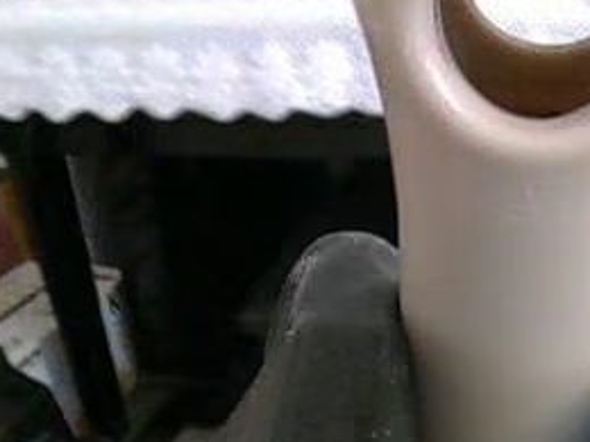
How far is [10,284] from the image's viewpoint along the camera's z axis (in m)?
1.44

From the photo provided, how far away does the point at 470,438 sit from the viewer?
0.247 ft

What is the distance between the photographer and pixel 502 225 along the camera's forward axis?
65 mm

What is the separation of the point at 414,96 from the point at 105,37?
912 millimetres

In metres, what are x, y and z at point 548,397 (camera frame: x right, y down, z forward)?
(0.020, 0.014, 0.072)

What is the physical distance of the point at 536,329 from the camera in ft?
0.23

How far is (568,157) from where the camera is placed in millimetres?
62

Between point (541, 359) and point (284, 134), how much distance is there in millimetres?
854

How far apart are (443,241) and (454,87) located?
0.01 m

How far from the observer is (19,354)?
127.8cm

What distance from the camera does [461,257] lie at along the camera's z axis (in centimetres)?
6.8

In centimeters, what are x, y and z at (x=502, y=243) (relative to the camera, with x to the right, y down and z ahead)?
(1.5, 0.2, 6.6)

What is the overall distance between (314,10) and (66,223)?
44.9 centimetres

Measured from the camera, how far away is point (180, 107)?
93.6cm

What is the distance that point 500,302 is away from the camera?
6.8cm

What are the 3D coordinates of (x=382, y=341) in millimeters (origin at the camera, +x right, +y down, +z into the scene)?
(7, 10, 75)
